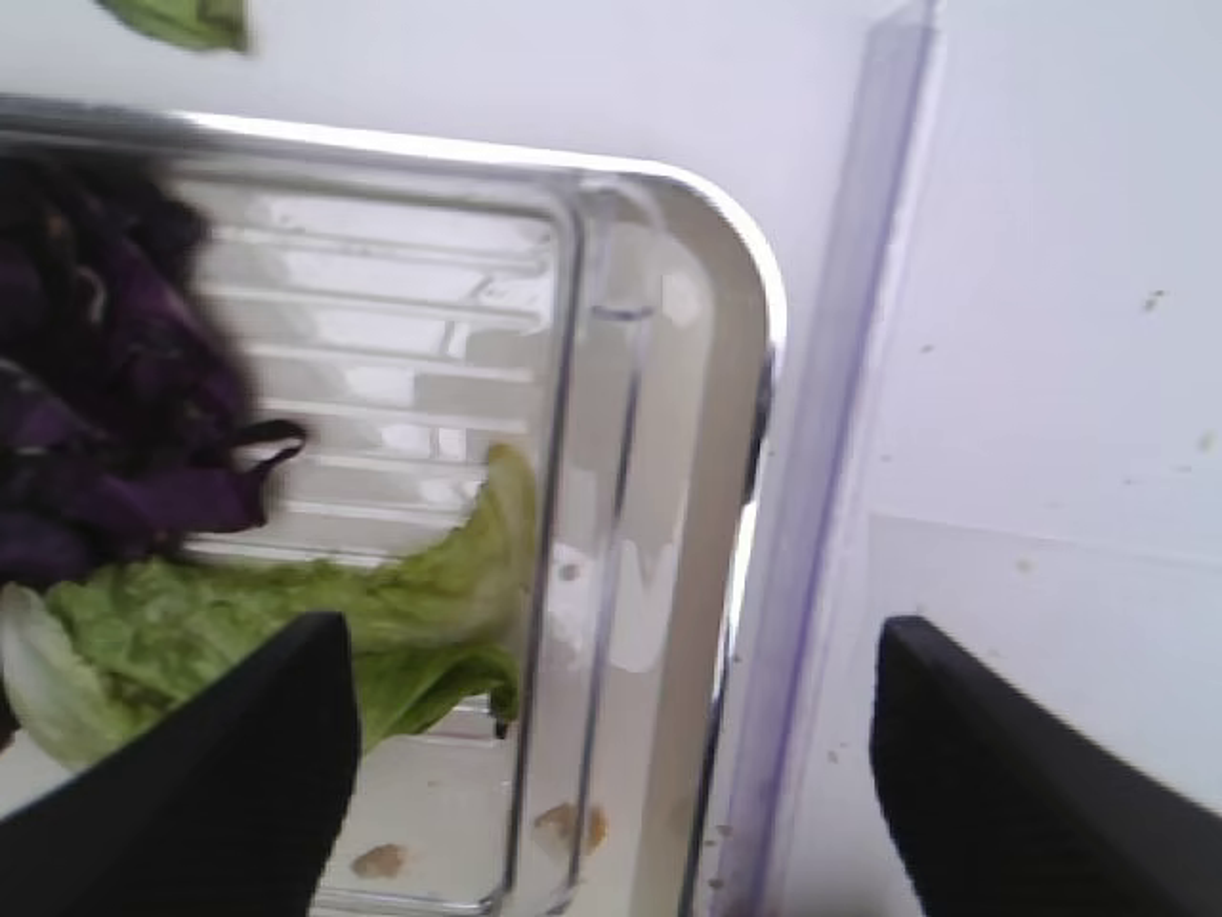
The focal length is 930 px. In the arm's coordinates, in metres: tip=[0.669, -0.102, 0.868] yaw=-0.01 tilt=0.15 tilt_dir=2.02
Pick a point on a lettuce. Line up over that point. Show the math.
Lettuce: at (117, 648)
Going straight down, the gripper lands at: (639, 480)
Gap right in the image ≈ -0.105 m
Gap up in the image ≈ -0.030 m
Image right, in the arm's axes = (cos(yaw), sin(yaw)) = (cos(-0.01), sin(-0.01)) = (1.000, -0.010)
Image up, in the arm's axes = (-sin(yaw), cos(yaw)) = (0.010, 1.000)
Move = gap right × image right + gap up × image up = -0.105 × (1.000, -0.010) + (-0.030) × (0.010, 1.000) = (-0.105, -0.029) m
New position = tip + move = (0.669, -0.102) + (-0.105, -0.029) = (0.564, -0.131) m
Distance to move = √((-0.105)² + (-0.029)²) = 0.109 m
Lined up before the move (within 0.02 m)? 0.109 ≥ 0.02, so no
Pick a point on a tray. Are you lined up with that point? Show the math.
Tray: at (430, 300)
Going straight down, the gripper lands at: (639, 480)
Gap right in the image ≈ -0.044 m
Gap up in the image ≈ 0.040 m
Image right, in the arm's axes = (cos(yaw), sin(yaw)) = (cos(-0.01), sin(-0.01)) = (1.000, -0.010)
Image up, in the arm's axes = (-sin(yaw), cos(yaw)) = (0.010, 1.000)
Move = gap right × image right + gap up × image up = -0.044 × (1.000, -0.010) + 0.040 × (0.010, 1.000) = (-0.044, 0.040) m
New position = tip + move = (0.669, -0.102) + (-0.044, 0.040) = (0.625, -0.062) m
Distance to move = √((-0.044)² + 0.040²) = 0.059 m
Lined up (within 0.02 m)? 0.059 ≥ 0.02, so no
